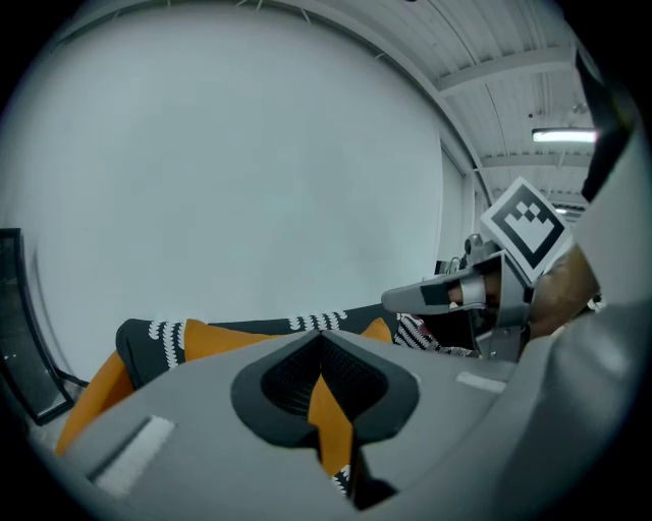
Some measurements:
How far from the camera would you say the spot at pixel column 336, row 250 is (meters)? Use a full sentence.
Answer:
The spot at pixel column 336, row 250 is at a depth of 0.715 meters.
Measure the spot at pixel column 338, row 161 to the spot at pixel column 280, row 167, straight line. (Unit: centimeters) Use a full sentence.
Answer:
The Euclidean distance from the spot at pixel column 338, row 161 to the spot at pixel column 280, row 167 measures 28.3 centimeters.
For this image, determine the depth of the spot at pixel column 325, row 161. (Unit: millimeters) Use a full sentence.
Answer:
In this image, the depth of the spot at pixel column 325, row 161 is roughly 626 millimeters.
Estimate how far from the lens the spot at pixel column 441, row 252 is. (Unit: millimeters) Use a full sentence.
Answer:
The spot at pixel column 441, row 252 lies at roughly 1699 millimeters from the camera.
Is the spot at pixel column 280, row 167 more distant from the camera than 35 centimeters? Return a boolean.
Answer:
true
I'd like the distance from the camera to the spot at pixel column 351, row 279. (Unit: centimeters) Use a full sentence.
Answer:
The range from the camera to the spot at pixel column 351, row 279 is 78.2 centimeters.
